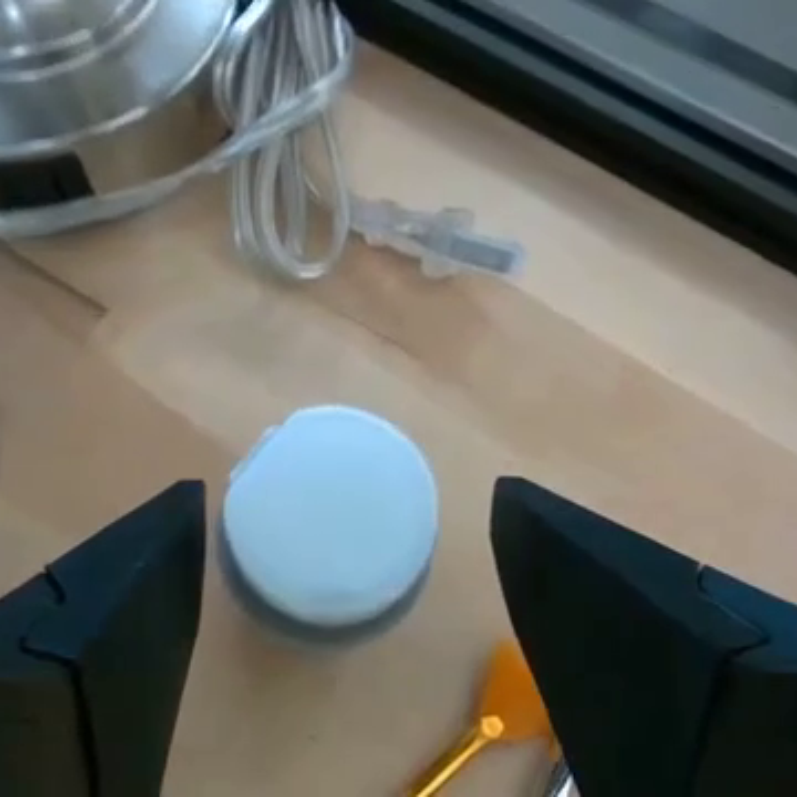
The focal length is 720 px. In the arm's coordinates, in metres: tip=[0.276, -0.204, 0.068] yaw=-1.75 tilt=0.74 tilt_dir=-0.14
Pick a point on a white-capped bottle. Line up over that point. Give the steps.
White-capped bottle: at (328, 514)
Spot straight below the gripper: (366, 514)
Error right in the picture: about -0.005 m
Error up in the picture: about -0.005 m
Picture right, in the arm's axes = (cos(yaw), sin(yaw)) = (cos(-1.75), sin(-1.75)) = (-0.178, -0.984)
Picture up, in the arm's axes = (-sin(yaw), cos(yaw)) = (0.984, -0.178)
Move = error right * picture right + error up * picture up = -0.005 * (-0.178, -0.984) + (-0.005) * (0.984, -0.178) = (-0.004, 0.006) m
Target = tip + move = (0.276, -0.204) + (-0.004, 0.006) = (0.272, -0.198) m
Length of the move = sqrt((-0.004)^2 + 0.006^2) = 0.007 m
Lined up before moving (within 0.02 m)? 0.007 < 0.02, so yes
